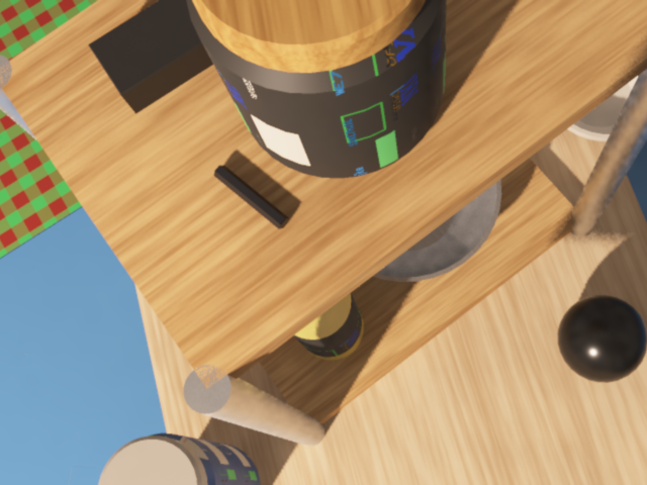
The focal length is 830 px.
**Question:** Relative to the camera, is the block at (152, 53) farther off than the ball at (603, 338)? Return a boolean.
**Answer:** False

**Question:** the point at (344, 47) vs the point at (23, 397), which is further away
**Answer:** The point at (23, 397).

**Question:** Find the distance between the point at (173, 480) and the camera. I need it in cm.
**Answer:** Approximately 42.8 centimeters.

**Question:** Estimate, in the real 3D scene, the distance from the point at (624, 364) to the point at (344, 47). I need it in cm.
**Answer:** Approximately 34.8 centimeters.

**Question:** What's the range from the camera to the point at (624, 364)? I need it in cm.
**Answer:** Approximately 50.5 centimeters.

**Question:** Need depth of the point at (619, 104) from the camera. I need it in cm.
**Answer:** Approximately 59.8 centimeters.

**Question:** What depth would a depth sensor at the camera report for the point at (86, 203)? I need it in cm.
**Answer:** Approximately 34.2 centimeters.

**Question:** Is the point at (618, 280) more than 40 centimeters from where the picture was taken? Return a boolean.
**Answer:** True

